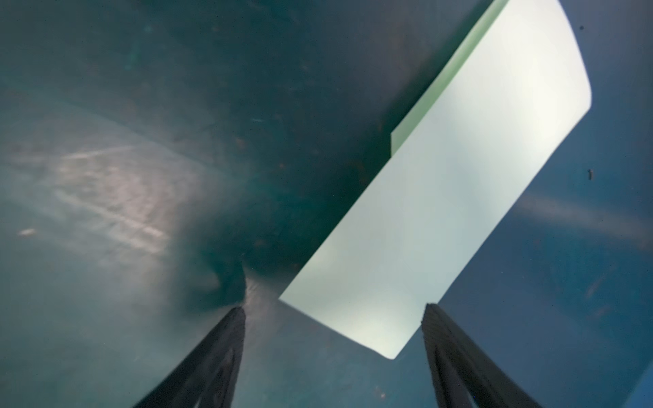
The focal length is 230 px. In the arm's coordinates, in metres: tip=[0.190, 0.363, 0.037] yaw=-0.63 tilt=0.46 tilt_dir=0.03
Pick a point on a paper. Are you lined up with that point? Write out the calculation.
Paper: pixel (386, 265)
Spot straight below the gripper: (307, 284)
Error right in the picture ≈ 0.049 m
Error up in the picture ≈ 0.001 m
Picture right, in the arm's axes = (cos(yaw), sin(yaw)) = (cos(-0.63), sin(-0.63)) = (0.808, -0.589)
Picture up, in the arm's axes = (-sin(yaw), cos(yaw)) = (0.589, 0.808)
Move = error right × picture right + error up × picture up = 0.049 × (0.808, -0.589) + 0.001 × (0.589, 0.808) = (0.040, -0.028) m
New position = tip + move = (0.190, 0.363) + (0.040, -0.028) = (0.230, 0.335) m
Length of the move = √(0.040² + (-0.028)²) = 0.049 m
Lined up (within 0.02 m)? 0.049 ≥ 0.02, so no
